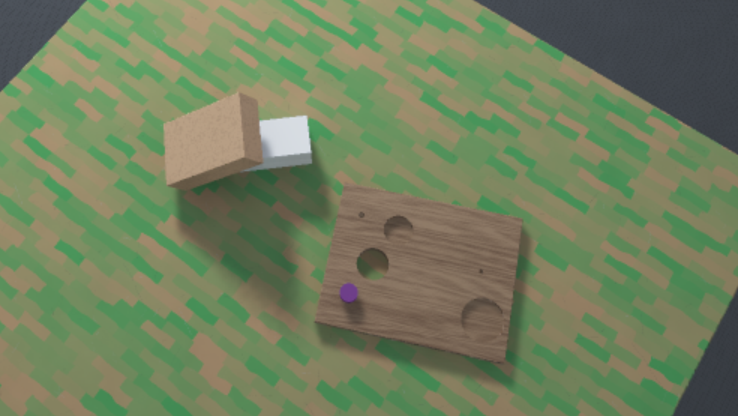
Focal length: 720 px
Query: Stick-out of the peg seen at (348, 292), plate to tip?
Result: 1.2cm
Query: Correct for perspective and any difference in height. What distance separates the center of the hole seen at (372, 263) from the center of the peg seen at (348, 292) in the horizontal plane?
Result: 4.2cm
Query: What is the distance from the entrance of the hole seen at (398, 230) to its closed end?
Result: 0.7cm
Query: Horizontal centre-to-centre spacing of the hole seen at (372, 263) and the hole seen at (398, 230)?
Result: 4.7cm
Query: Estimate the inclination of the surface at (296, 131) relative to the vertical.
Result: 90 degrees
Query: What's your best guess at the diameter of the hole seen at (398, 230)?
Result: 3.3cm
